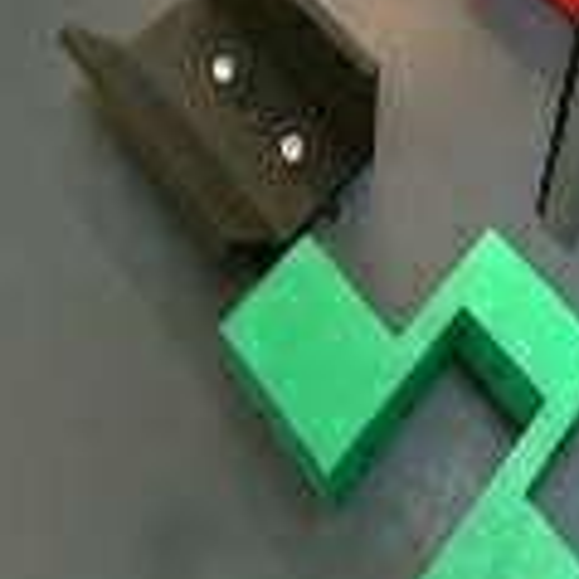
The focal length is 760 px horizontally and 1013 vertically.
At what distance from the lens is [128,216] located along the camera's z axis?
0.351m

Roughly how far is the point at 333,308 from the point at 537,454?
84mm

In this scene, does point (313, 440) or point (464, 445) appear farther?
point (464, 445)

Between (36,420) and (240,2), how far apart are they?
171 mm

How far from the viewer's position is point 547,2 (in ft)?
1.247

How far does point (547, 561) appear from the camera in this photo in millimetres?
253

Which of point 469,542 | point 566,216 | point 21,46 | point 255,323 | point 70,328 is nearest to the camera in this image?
point 566,216

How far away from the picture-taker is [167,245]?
34.4 centimetres

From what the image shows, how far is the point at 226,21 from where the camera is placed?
15.04 inches

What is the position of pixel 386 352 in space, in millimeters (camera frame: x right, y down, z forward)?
(37, 17, 284)

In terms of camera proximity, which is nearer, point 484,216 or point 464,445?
point 464,445

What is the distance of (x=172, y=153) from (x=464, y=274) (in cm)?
12.6

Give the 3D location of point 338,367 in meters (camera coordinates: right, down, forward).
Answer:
(0.018, 0.021, 0.284)

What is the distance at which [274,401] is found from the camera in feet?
0.924

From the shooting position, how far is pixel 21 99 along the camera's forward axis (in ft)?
1.249

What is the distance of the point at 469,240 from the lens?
33.3cm

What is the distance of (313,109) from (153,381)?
119 mm

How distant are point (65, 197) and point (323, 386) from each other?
150 millimetres

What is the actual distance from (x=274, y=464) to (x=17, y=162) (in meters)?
0.168

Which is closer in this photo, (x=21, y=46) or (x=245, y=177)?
(x=245, y=177)

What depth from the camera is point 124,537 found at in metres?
0.299

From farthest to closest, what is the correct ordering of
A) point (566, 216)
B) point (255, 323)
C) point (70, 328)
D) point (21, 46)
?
point (21, 46), point (70, 328), point (255, 323), point (566, 216)

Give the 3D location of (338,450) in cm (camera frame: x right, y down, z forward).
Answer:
(1.8, 4.2, 27.3)
